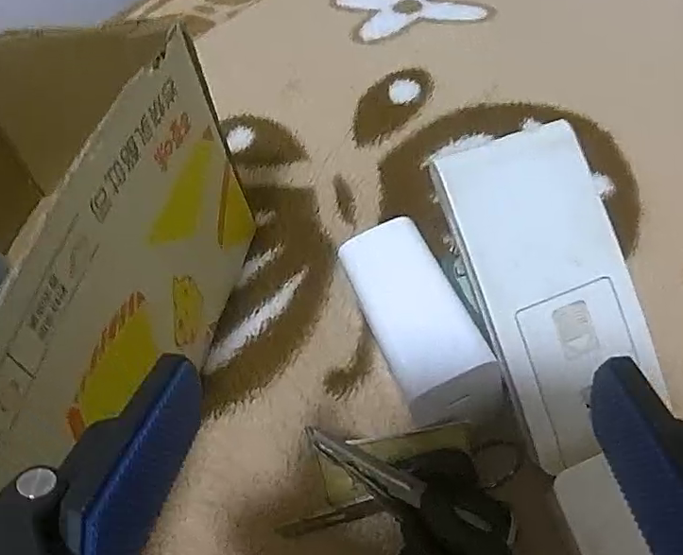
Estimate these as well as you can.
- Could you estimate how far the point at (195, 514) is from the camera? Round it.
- 19 centimeters
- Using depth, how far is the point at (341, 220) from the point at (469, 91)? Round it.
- 10 centimeters
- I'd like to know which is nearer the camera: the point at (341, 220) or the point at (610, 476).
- the point at (610, 476)
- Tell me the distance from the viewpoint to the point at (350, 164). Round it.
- 27 centimeters
